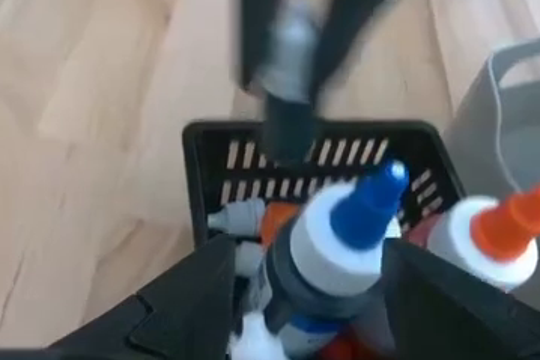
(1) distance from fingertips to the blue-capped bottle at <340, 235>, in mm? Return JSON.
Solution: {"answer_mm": 15}
